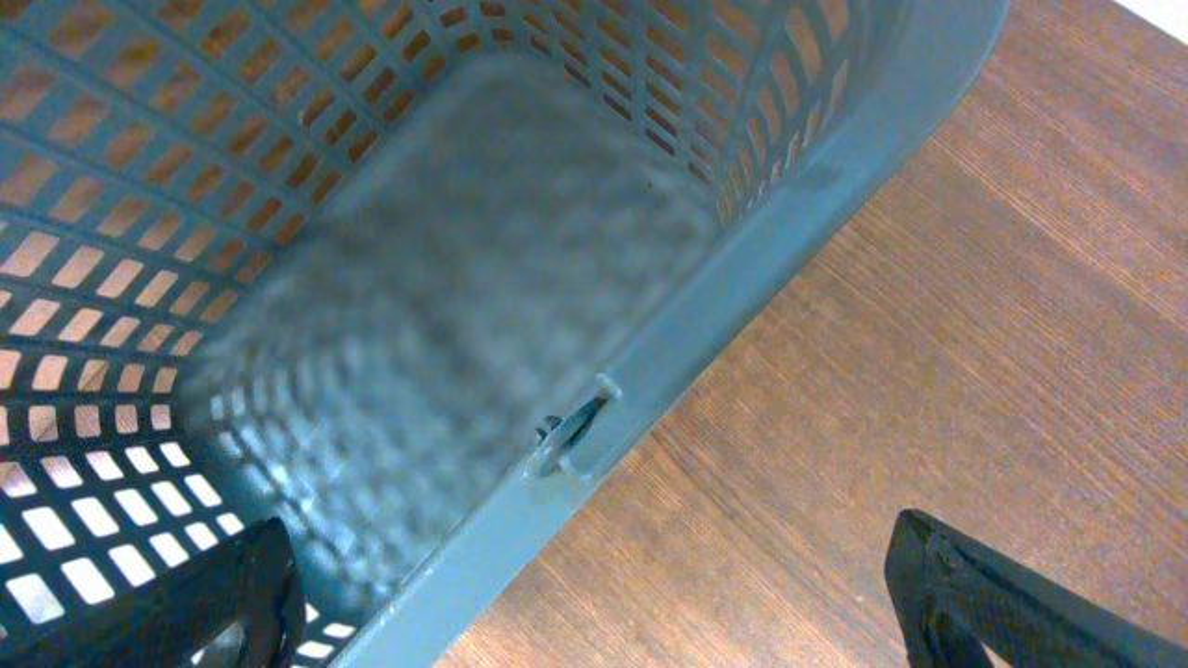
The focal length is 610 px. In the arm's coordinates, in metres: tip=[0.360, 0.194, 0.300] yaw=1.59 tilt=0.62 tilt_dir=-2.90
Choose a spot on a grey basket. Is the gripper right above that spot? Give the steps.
Grey basket: at (199, 112)
Going straight down, the gripper lands at: (666, 457)
Error right in the image ≈ -0.219 m
Error up in the image ≈ 0.167 m
Image right, in the arm's axes = (cos(yaw), sin(yaw)) = (cos(1.59), sin(1.59)) = (-0.019, 1.000)
Image up, in the arm's axes = (-sin(yaw), cos(yaw)) = (-1.000, -0.019)
Move = error right * image right + error up * image up = -0.219 * (-0.019, 1.000) + 0.167 * (-1.000, -0.019) = (-0.163, -0.222) m
New position = tip + move = (0.360, 0.194) + (-0.163, -0.222) = (0.197, -0.028) m
Length of the move = sqrt((-0.163)^2 + (-0.222)^2) = 0.275 m
Lined up (within 0.02 m)? 0.275 >= 0.02, so no
